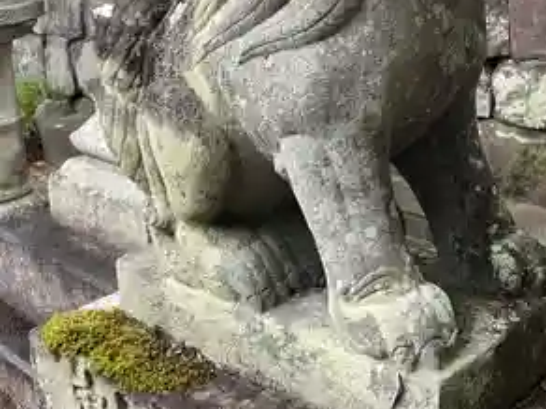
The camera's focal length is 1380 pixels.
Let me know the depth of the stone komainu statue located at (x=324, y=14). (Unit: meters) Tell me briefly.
Its depth is about 1.58 meters.

